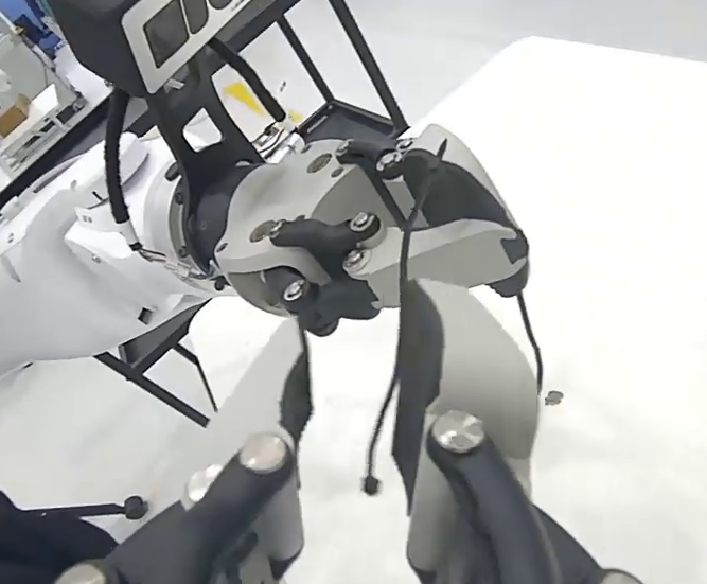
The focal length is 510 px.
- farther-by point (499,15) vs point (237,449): 207.3 cm
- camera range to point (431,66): 216.6 cm
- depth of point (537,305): 41.9 cm
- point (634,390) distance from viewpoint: 33.9 cm
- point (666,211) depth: 41.1 cm
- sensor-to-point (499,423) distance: 8.4 cm
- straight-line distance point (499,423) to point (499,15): 246.1 cm
